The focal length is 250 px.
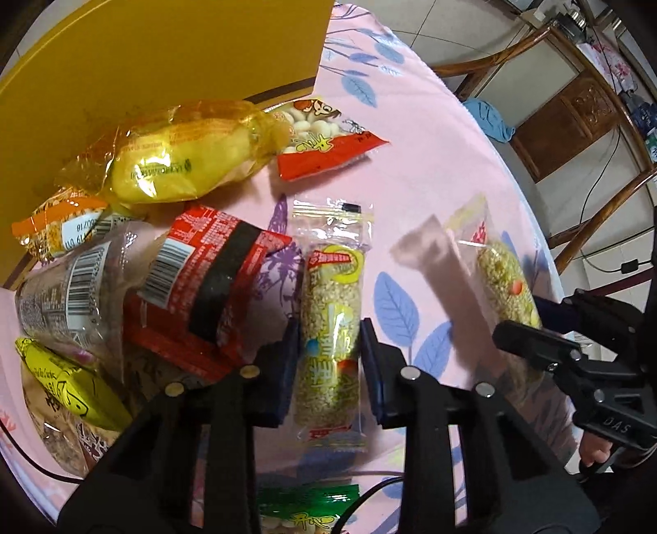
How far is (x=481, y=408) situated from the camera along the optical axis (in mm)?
54

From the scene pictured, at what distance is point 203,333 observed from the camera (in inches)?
3.36

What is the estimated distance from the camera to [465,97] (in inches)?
22.46

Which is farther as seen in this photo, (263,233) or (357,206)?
(357,206)

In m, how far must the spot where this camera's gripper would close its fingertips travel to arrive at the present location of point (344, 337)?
0.025

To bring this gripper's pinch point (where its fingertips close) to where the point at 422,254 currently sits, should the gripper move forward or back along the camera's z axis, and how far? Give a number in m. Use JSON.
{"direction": "forward", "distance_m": 0.021}

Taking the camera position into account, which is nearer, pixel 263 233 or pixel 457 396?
pixel 457 396

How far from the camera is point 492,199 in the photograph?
0.583 feet

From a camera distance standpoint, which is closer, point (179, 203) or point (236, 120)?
point (236, 120)

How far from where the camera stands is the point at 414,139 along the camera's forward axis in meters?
0.176

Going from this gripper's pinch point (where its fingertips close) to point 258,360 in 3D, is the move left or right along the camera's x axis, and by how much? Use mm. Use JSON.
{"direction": "left", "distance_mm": 26}

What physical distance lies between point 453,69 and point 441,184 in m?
0.544

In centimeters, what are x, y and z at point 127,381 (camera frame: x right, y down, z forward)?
(-8.9, 5.3, 7.6)

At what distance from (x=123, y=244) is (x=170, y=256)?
0.022 metres

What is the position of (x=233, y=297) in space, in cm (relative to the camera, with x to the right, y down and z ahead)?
(-3.8, 1.4, 9.5)

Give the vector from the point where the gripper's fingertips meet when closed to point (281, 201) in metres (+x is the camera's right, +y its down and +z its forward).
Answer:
(-0.027, -0.070, 0.013)

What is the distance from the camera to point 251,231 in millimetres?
113

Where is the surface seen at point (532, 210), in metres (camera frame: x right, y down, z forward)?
(0.587, -0.147, 0.537)

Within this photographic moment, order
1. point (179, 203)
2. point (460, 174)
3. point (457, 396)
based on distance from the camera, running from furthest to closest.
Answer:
point (460, 174) → point (179, 203) → point (457, 396)

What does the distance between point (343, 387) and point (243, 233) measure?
8.3 centimetres

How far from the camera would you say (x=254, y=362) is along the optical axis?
0.281 feet

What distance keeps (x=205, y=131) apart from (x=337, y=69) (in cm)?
16.5

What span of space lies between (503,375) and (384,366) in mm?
132

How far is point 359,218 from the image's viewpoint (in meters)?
0.145

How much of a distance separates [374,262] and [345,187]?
50 mm

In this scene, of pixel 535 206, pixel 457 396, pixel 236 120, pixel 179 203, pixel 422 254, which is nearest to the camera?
pixel 457 396

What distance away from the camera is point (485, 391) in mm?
60
